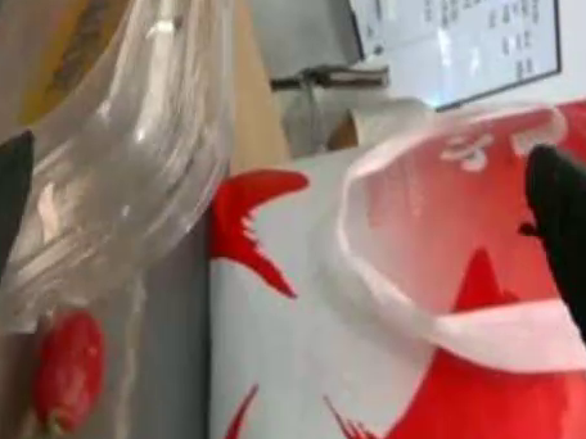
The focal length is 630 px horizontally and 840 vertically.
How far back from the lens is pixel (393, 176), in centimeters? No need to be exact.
39 centimeters.

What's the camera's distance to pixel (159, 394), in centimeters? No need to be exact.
35 centimeters.

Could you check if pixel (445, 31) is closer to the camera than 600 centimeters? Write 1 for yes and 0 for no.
1

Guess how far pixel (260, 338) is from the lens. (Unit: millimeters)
390 millimeters.

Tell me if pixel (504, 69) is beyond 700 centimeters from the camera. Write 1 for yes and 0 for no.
0

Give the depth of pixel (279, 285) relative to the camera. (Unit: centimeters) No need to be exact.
40 centimeters.

